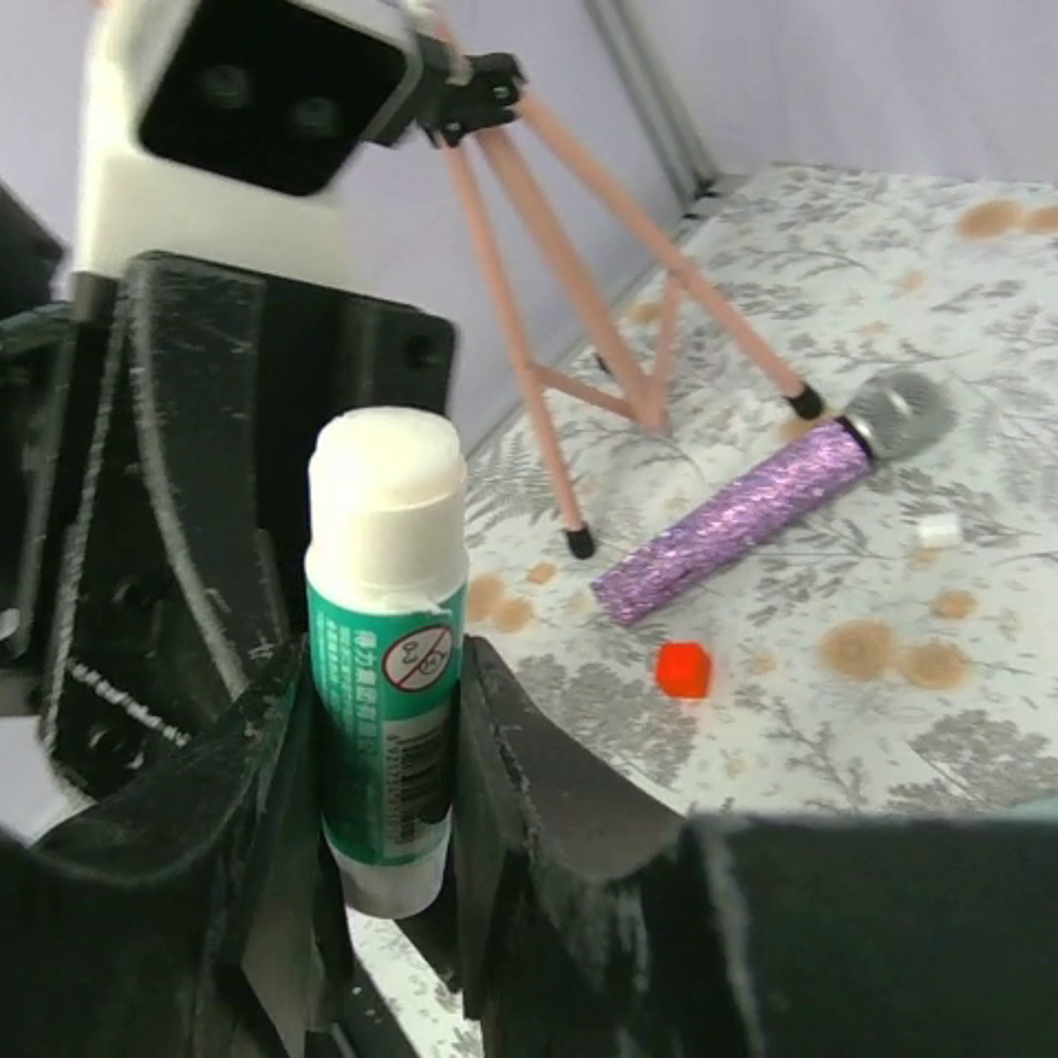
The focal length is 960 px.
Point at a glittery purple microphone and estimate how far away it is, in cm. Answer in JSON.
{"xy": [898, 417], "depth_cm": 56.3}
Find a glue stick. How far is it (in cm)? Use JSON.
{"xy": [384, 560], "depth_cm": 10.5}
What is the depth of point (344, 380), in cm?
19.0
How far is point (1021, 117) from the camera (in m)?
0.63
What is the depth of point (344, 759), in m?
0.12
